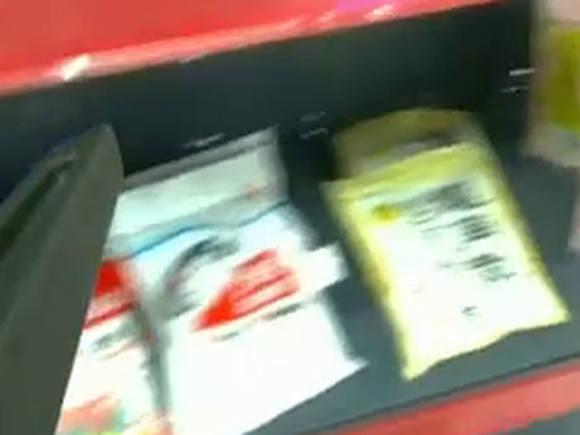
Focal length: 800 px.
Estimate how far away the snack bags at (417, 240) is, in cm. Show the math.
Real size: about 14.5 cm
Edges: (357, 267), (513, 199)
Apparent size = sqrt((513 - 357)^2 + (267 - 199)^2) = 170 px
Depth = focal length * real size / apparent size = 800 * 14.5 / 170 = 68.2 cm
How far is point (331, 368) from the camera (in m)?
0.585
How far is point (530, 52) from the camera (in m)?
0.757
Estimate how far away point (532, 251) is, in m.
0.673
